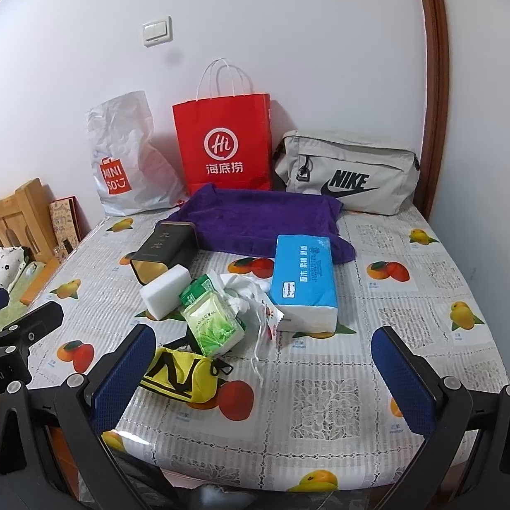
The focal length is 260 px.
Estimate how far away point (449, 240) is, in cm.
61.0
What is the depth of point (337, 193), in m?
0.578
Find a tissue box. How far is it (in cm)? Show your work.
Location: (303, 290)
Edges: (271, 283), (334, 283)
Size in the image = 334 - 271 = 63 px
Real size ≈ 8.4 cm
Depth = focal length * real size / size in the image = 260 * 8.4 / 63 = 34.7 cm
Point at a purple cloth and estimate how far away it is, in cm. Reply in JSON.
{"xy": [236, 221], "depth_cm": 57.2}
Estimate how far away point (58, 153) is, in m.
0.689
